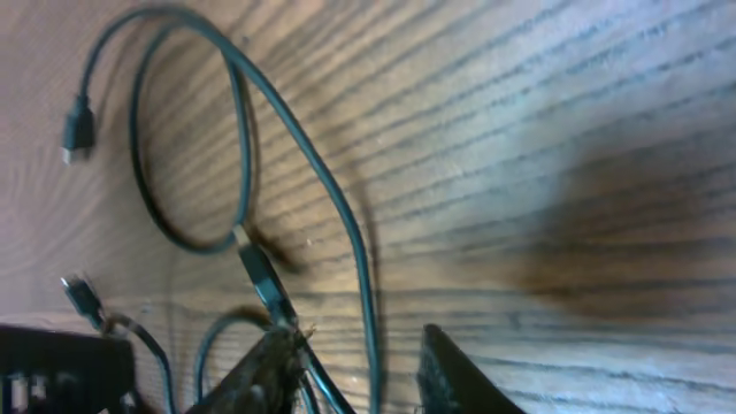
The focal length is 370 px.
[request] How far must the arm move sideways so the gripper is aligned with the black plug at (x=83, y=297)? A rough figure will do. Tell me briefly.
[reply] 196 millimetres to the left.
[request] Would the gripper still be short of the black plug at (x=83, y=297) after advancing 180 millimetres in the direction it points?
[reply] no
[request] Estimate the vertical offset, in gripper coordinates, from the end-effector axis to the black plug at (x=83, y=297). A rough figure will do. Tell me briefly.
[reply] The gripper should go 93 millimetres down.
